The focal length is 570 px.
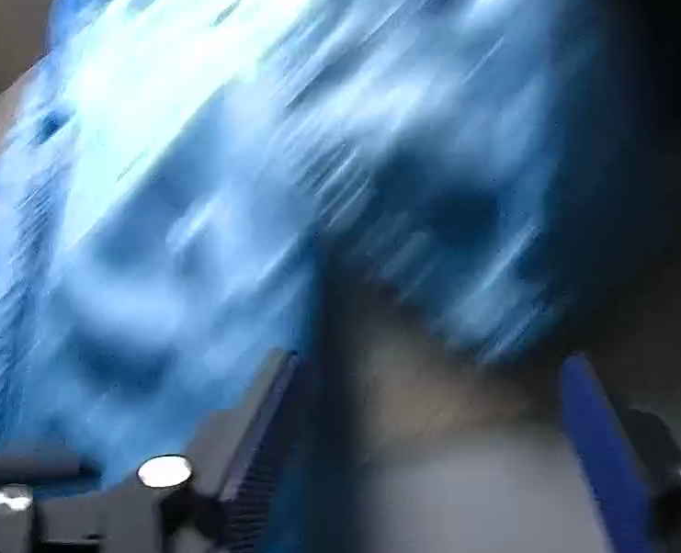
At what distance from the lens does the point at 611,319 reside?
6.99 inches

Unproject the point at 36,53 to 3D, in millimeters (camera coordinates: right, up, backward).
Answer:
(-470, 313, -715)

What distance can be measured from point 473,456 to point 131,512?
135mm

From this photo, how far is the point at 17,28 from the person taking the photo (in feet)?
2.225

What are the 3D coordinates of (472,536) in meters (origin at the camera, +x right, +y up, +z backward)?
(0.041, -0.088, -0.173)

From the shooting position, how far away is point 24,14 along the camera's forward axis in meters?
0.662

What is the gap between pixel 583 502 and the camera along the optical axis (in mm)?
158

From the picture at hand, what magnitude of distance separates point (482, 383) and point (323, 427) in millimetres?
67

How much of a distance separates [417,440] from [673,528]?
0.134 m

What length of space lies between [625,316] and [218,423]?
0.141 meters

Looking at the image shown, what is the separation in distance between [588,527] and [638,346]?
6.3cm

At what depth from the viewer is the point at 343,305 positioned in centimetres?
24.0

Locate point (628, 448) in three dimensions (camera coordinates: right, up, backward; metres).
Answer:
(0.044, -0.029, -0.079)

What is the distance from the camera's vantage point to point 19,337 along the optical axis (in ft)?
1.133

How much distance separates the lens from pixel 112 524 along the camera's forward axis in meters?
0.073

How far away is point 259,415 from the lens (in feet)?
0.338

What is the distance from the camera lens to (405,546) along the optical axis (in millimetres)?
183

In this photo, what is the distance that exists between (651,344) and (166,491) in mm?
155
